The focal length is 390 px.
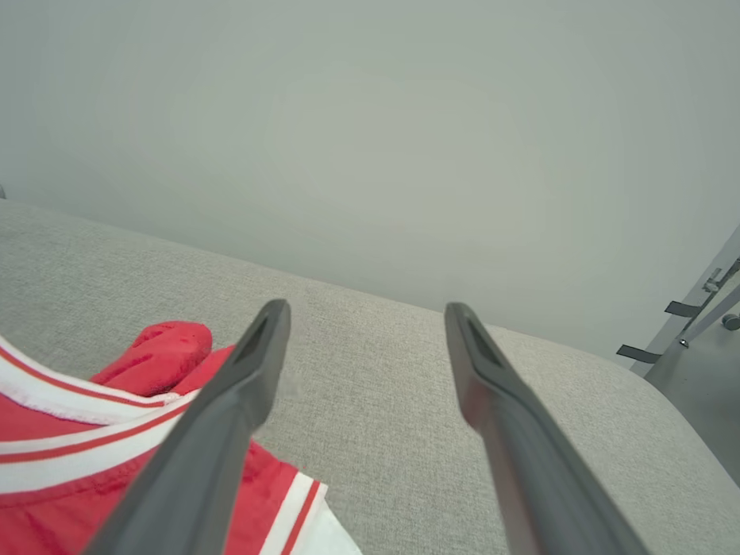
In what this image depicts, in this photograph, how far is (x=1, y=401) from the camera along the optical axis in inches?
7.40

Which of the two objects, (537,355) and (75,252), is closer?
(75,252)

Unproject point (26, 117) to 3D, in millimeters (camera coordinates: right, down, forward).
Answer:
(-532, -248, 565)

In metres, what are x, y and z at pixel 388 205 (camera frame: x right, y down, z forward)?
(0.025, -0.098, 0.535)

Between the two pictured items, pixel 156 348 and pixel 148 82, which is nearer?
pixel 156 348

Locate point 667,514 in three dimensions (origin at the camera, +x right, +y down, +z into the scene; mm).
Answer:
(200, 160, 263)

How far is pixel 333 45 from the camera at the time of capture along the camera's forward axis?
17.91 inches

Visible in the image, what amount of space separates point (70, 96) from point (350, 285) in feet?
1.624

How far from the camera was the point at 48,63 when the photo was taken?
52.0 cm

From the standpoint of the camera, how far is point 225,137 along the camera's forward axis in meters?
0.528

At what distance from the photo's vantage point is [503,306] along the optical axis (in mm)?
579

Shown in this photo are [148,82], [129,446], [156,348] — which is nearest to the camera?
[129,446]

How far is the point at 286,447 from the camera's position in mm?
222

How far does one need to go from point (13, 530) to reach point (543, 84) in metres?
0.553

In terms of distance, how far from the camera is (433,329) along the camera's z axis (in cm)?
38.5

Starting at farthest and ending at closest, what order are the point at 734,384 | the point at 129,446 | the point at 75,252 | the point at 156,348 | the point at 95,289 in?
the point at 734,384, the point at 75,252, the point at 95,289, the point at 156,348, the point at 129,446

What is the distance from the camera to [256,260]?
0.607 metres

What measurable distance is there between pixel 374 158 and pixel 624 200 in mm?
313

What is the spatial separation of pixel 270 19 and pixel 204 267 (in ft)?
1.024

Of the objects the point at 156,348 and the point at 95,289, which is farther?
the point at 95,289

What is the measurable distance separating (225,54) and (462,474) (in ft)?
1.719

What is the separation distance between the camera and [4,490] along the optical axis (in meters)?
0.159

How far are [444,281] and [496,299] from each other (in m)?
0.080
